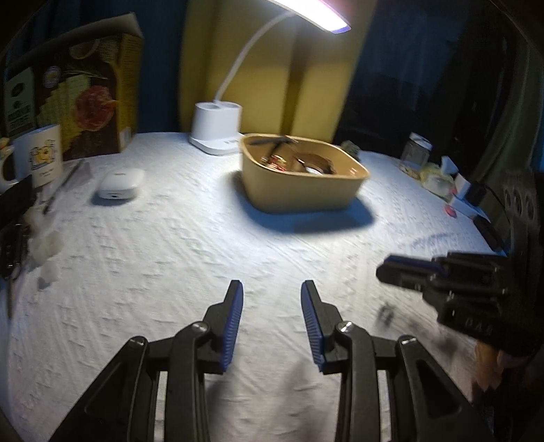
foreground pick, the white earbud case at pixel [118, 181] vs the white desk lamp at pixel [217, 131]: the white earbud case
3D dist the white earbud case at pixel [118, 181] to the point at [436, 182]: 64 cm
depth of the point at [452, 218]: 36 cm
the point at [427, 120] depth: 52 cm
